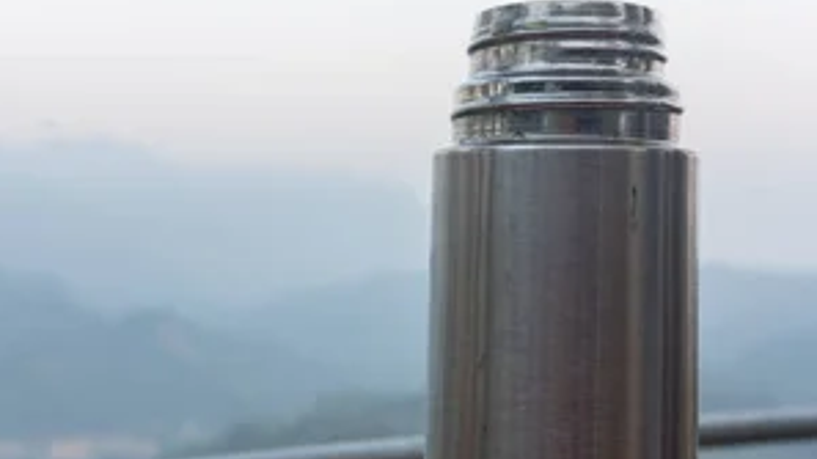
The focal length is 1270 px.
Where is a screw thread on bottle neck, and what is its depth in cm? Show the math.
Position in the image: (568, 75)
Edge pixels: (460, 86), (664, 75)
Size in the image = √((664 − 460)² + (86 − 75)²) = 204 px
True size ≈ 4.7 cm
Distance = focal length × true size ÷ size in the image = 1270 × 4.7 ÷ 204 = 29.3 cm
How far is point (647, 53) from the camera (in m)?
0.298
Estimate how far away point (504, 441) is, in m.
0.291
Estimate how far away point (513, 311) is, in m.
0.290
